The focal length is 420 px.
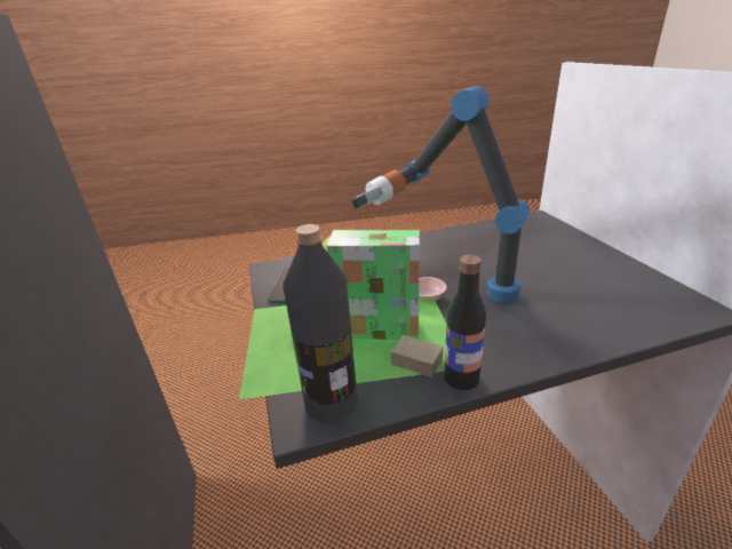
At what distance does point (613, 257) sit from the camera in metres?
1.059

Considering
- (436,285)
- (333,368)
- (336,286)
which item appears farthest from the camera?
(436,285)

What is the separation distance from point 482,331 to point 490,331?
19.6cm

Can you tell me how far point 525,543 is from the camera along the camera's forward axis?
1213 mm

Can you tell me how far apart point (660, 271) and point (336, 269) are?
0.841m

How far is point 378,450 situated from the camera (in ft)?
4.962

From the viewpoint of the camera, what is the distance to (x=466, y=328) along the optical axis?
64.1cm

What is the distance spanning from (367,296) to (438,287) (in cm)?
23.9

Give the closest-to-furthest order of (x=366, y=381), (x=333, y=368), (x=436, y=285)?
(x=333, y=368), (x=366, y=381), (x=436, y=285)

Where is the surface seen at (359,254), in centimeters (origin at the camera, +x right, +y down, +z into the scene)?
(-1.1, -3.5, 74.2)

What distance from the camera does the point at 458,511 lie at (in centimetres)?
130.4

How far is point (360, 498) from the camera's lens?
4.463ft

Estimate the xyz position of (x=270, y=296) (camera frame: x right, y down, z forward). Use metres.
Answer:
(-0.221, 0.052, 0.979)

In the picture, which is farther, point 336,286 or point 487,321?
point 487,321

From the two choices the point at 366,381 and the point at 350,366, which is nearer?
the point at 350,366

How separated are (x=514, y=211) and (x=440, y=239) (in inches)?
15.89

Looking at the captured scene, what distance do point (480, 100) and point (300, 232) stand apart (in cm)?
45.9

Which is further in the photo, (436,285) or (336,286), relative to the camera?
(436,285)

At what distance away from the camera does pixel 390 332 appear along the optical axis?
82.0 cm

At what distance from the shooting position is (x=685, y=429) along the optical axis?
3.300 ft

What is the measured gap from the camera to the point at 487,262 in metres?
1.076

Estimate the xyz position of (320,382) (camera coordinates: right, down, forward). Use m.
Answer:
(-0.066, 0.158, 0.618)

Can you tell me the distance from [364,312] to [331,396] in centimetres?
20.9
